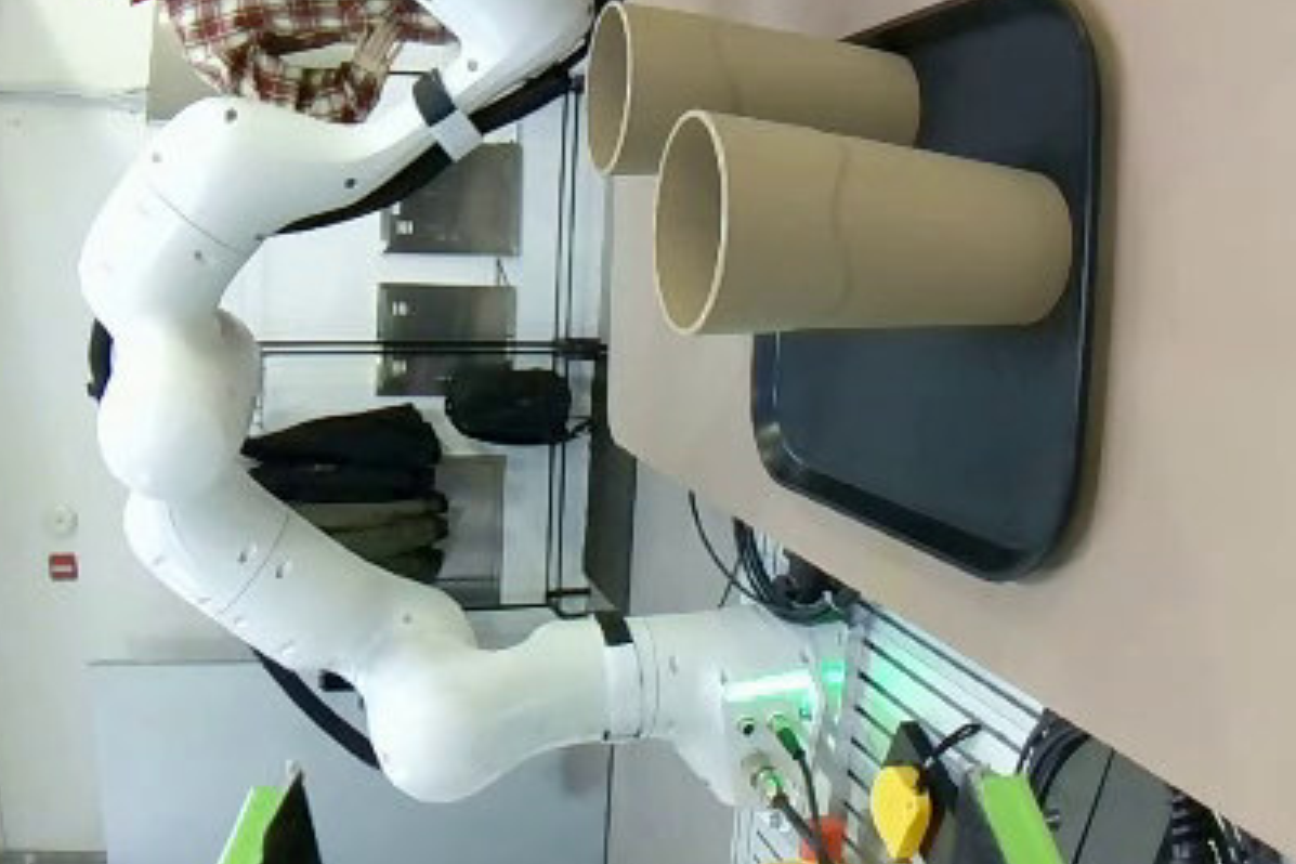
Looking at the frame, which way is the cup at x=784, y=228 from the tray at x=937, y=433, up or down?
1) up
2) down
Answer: 1
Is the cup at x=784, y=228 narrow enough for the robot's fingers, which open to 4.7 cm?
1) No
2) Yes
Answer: 1
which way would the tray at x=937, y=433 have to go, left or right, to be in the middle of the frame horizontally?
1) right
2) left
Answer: 2
